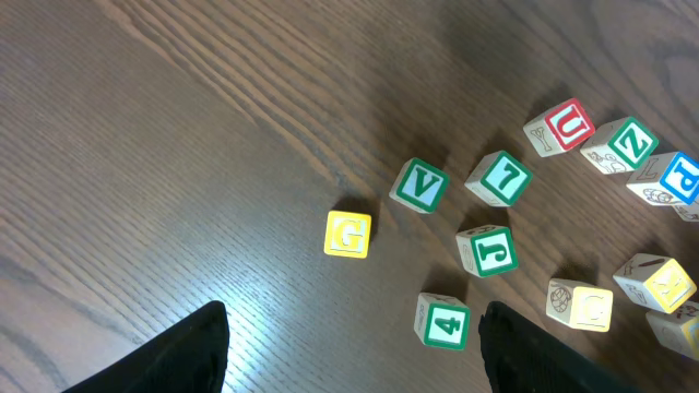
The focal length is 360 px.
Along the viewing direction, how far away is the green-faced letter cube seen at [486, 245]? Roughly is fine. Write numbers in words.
Two hundred fifty millimetres
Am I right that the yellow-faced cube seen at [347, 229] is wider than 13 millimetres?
Yes
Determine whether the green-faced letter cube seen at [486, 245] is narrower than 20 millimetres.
No
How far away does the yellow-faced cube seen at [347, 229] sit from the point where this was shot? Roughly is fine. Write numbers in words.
Two hundred forty-five millimetres
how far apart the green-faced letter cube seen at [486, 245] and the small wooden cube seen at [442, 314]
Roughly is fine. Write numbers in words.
Fifty-eight millimetres
